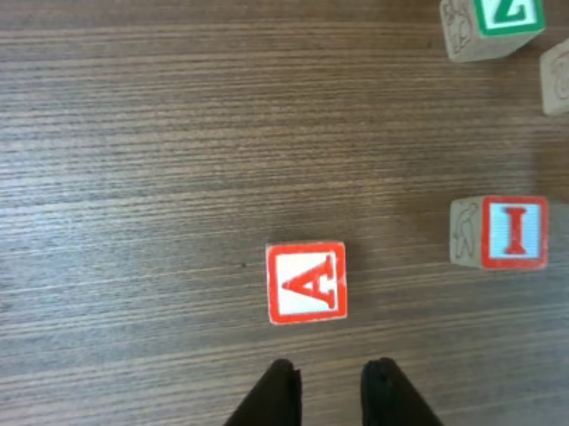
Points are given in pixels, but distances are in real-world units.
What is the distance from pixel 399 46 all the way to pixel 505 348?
0.495 feet

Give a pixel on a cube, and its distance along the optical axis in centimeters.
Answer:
(306, 282), 17.1 centimeters

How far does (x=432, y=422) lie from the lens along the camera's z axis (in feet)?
0.207

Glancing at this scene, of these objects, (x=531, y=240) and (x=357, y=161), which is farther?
(x=357, y=161)

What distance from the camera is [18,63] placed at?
0.202m

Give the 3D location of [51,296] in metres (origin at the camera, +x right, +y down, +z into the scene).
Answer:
(-0.096, 0.035, 0.199)

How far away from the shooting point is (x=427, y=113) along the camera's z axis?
0.206m

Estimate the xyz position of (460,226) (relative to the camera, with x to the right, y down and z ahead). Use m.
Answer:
(0.078, 0.006, 0.193)

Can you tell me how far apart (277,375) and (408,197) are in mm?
140

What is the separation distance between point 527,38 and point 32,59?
20.8cm

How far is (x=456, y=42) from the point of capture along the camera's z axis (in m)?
0.198

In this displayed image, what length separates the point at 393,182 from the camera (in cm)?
20.5

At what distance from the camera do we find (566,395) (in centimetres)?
20.3

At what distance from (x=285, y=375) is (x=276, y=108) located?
142mm

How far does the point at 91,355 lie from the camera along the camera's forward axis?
19.9 centimetres

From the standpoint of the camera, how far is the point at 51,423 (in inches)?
7.77

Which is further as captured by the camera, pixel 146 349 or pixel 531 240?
pixel 146 349
